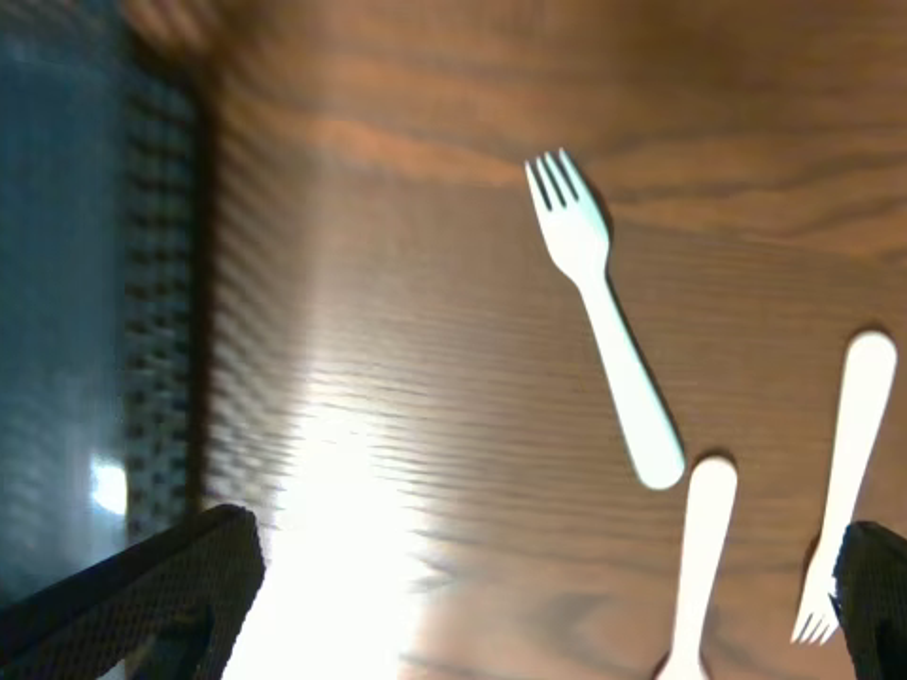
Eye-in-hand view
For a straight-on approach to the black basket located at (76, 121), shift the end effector 19.0 centimeters to the left and 4.9 centimeters up.
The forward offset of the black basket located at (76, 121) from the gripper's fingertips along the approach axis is 18.6 centimeters.
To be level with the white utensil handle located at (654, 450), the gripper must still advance 17.0 centimeters.
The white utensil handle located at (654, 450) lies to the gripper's right.
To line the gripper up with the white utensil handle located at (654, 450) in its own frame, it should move 5.2 centimeters to the right and 9.8 centimeters down.
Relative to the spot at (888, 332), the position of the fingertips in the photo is lower.
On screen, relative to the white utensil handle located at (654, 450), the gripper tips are lower.
